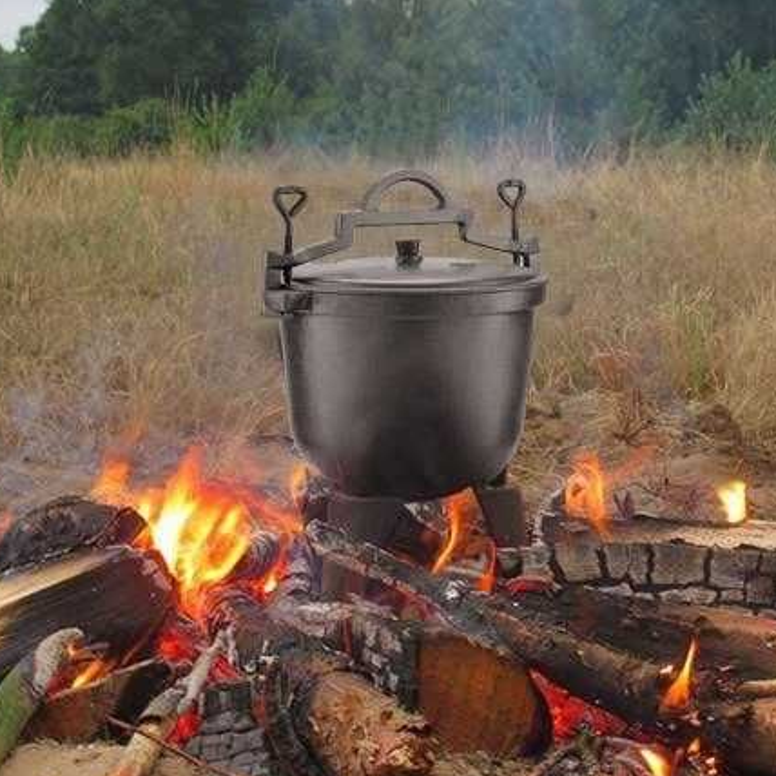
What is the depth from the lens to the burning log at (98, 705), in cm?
253.5
